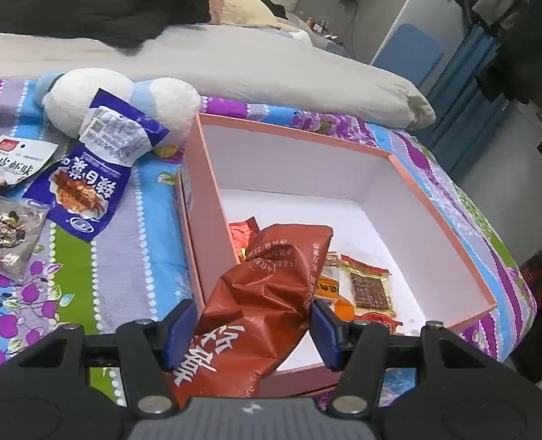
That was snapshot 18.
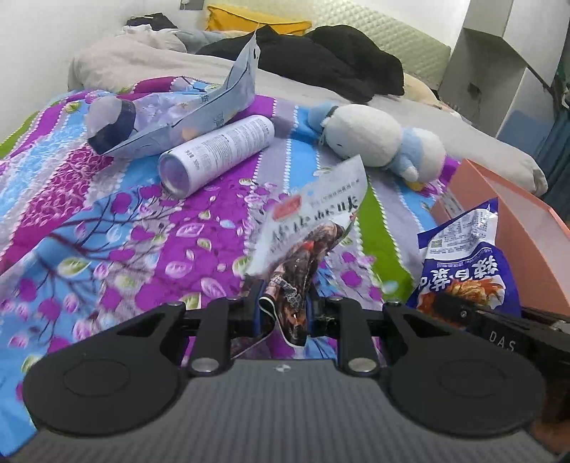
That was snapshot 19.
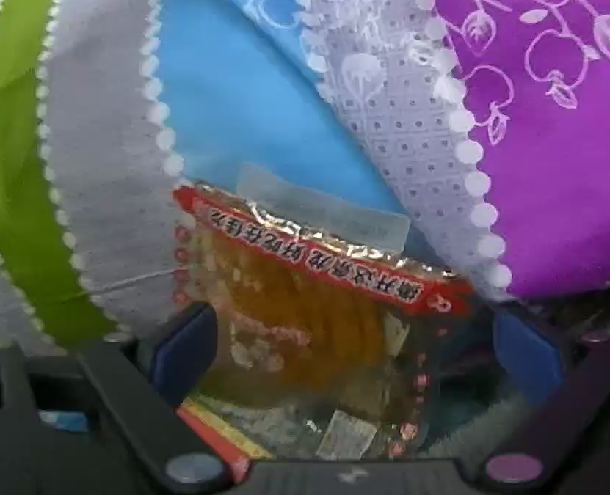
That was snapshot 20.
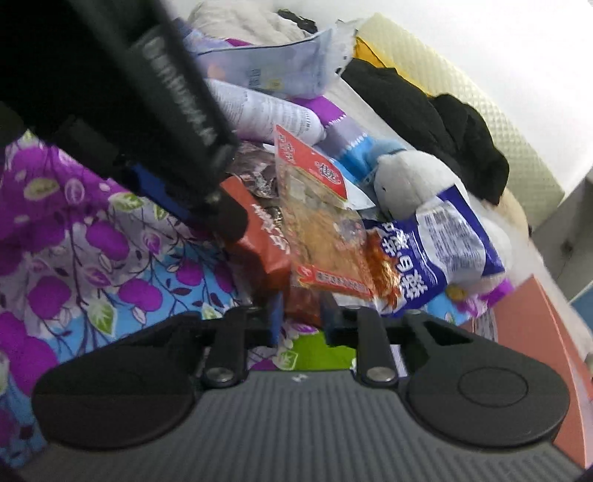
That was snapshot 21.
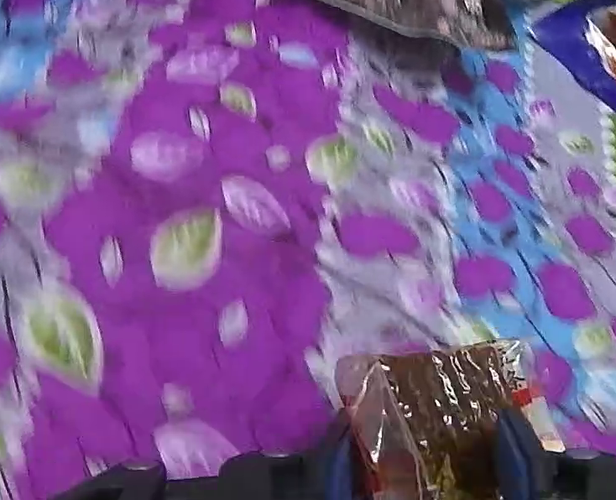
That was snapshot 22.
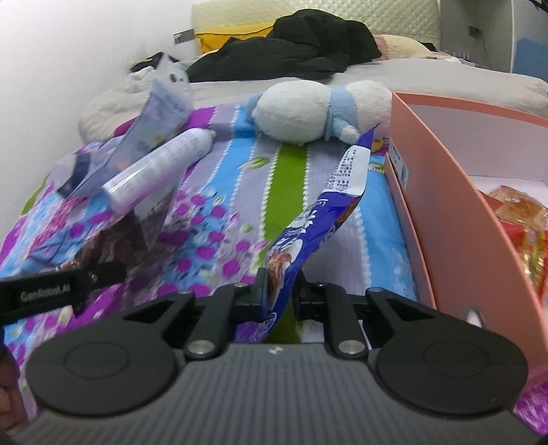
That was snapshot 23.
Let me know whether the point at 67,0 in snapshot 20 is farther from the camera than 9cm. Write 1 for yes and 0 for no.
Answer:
1
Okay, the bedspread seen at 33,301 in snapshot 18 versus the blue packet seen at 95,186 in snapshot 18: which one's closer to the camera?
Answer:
the bedspread
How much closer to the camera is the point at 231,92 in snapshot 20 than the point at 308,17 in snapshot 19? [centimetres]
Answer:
121.1cm
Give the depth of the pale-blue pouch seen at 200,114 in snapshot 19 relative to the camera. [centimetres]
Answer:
about 29.4cm
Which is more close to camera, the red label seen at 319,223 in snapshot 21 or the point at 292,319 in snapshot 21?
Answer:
the point at 292,319 in snapshot 21
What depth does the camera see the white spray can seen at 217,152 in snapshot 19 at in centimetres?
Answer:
about 30.9cm
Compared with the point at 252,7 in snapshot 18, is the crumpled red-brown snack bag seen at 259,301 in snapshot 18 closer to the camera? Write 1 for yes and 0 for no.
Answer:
1
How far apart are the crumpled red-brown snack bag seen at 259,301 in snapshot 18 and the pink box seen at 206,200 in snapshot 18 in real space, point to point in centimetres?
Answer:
about 18.5cm
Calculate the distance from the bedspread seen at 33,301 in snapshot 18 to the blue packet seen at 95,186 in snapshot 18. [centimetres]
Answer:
about 15.7cm
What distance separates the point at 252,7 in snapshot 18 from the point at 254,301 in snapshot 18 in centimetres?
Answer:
about 122.9cm
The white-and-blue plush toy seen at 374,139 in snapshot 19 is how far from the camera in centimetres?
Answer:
about 38.2cm
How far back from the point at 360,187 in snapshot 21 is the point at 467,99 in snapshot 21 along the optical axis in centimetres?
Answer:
about 100.3cm
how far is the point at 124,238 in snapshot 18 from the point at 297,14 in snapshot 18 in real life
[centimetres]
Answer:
about 204.8cm
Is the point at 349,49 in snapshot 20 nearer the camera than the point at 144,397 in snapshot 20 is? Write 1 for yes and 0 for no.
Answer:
0
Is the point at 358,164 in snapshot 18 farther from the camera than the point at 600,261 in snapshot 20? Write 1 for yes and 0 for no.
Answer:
1
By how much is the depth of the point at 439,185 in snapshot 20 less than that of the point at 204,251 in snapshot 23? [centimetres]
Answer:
13.2cm
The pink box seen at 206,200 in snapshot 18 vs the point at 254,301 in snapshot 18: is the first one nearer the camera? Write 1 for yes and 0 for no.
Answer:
0
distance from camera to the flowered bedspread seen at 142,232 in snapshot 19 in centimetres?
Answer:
about 23.8cm
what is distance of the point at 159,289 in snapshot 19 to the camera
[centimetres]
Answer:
about 19.5cm
